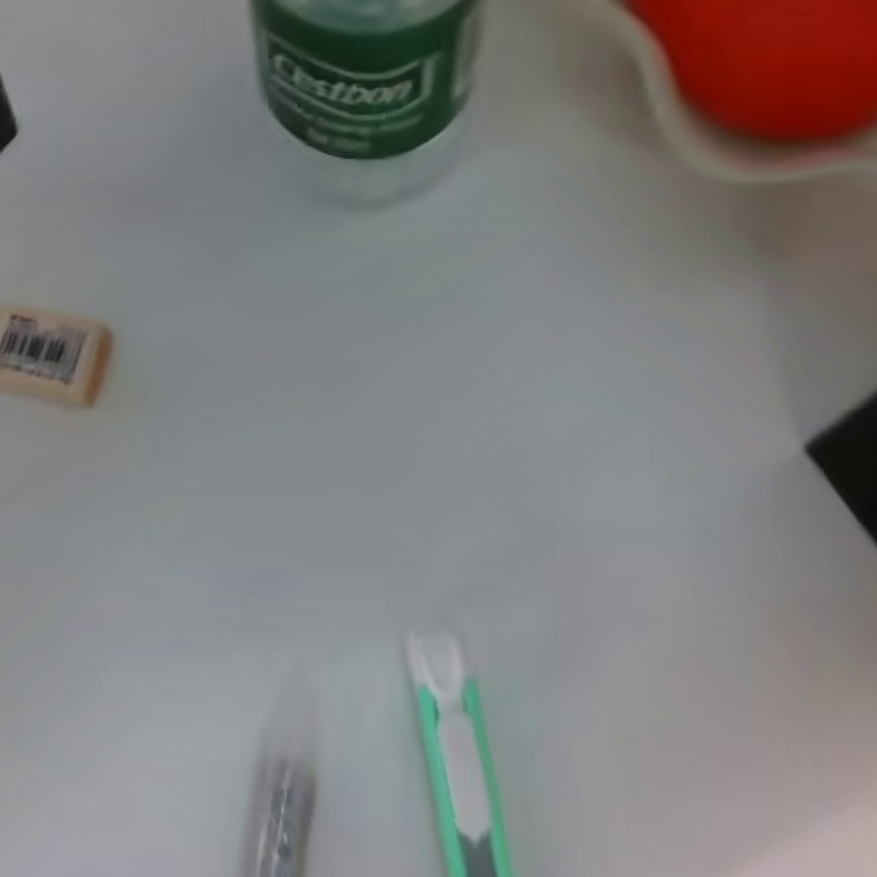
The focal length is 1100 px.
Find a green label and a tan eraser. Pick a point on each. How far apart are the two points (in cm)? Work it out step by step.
Green label: at (357, 95), depth ≈ 26.8 cm
Tan eraser: at (48, 355), depth ≈ 29.9 cm
Offset in the image plane ≈ 10.2 cm
Depth offset = 29.9 - 26.8 = 3.1 cm
Distance = √(offset in the image plane² + depth offset²) = √(10.2² + 3.1²) = 10.7 cm
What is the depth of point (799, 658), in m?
0.281
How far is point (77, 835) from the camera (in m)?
0.272
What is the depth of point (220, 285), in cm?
31.6
